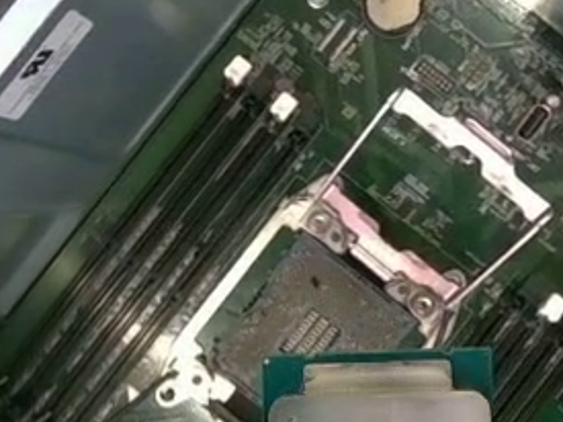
distance from the cover seen at (488, 162) to pixel (490, 60) (millimeters)?

38

Distance, pixel (189, 279) to pixel (37, 48) (millimeters)?

130

Which object has the greater depth, the cover seen at (488, 162) or pixel (37, 48)?

cover seen at (488, 162)

Please compute the straight-line distance between pixel (263, 177) and pixel (78, 216). I need it in millimeters.

69

distance camera pixel (78, 216)
I need it in millimeters.

302

How long would a straight line from pixel (162, 304) to pixel (197, 265) be (millimeters)?

19

Can you tell how far pixel (162, 304) is from the camera (millimeters)?

296

Give the depth of pixel (197, 265) relative to the camera. I need it in millimeters.

295

